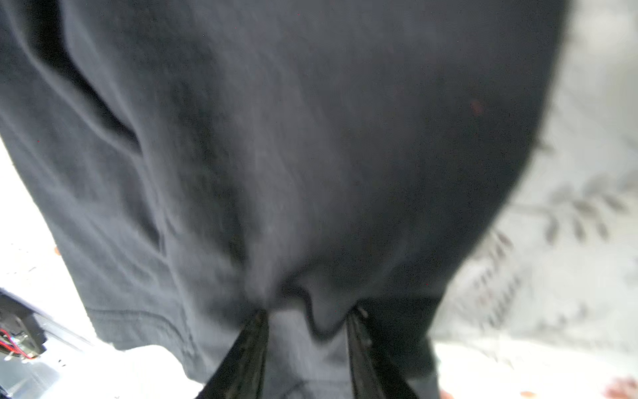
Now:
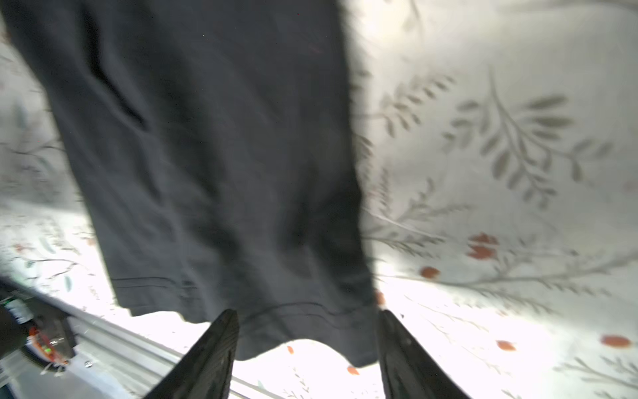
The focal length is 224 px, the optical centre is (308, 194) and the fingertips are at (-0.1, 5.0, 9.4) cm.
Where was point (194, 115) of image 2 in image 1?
[224, 150]
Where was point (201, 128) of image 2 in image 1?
[233, 169]
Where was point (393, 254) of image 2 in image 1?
[485, 366]
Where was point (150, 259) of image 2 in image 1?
[142, 293]
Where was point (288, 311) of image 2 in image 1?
[320, 387]
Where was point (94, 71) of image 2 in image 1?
[50, 54]
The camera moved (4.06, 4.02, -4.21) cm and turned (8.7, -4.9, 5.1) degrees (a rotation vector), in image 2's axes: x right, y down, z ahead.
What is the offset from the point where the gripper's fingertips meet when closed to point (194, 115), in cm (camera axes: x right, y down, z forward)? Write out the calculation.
Match in image 1: (224, 150)
Lens distortion: small
Corrected for the turn = (224, 150) rotated by (-8.7, 4.9, -5.1) degrees = (244, 192)
Parallax in y = 192 - 115 = 77 px
Pixels from centre = 192 - 194 = -2 px
Depth = (focal length * move down - pixels from centre * move ahead) / parallax = (224 * 4.02 - (-2) * (-4.21)) / 77 = (900.48 - 8.42) / 77 = 892.06 / 77 = 11.6 cm
Right of the camera: about -5.9 cm
Down from the camera: about -3.8 cm
Offset = (right, down, depth) - fingertips = (-5.9, -3.8, 11.6) - (-0.1, 5.0, 9.4) = (-5.8, -8.8, 2.2) cm
Would the fingertips close on that exact spot? no
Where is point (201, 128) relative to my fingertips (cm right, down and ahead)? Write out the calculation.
Match in image 1: (233, 169)
Lens distortion: small
Corrected for the turn = (233, 169) rotated by (-8.7, 4.9, -5.1) degrees = (254, 209)
Parallax in y = 209 - 128 = 81 px
Pixels from centre = 209 - 194 = 15 px
Depth = (focal length * move down - pixels from centre * move ahead) / parallax = (224 * 4.02 - 15 * (-4.21)) / 81 = (900.48 - (-63.15)) / 81 = 963.63 / 81 = 11.9 cm
Right of the camera: about -5.7 cm
Down from the camera: about -3.3 cm
Offset = (right, down, depth) - fingertips = (-5.7, -3.3, 11.9) - (-0.1, 5.0, 9.4) = (-5.6, -8.3, 2.5) cm
Would the fingertips close on that exact spot? no
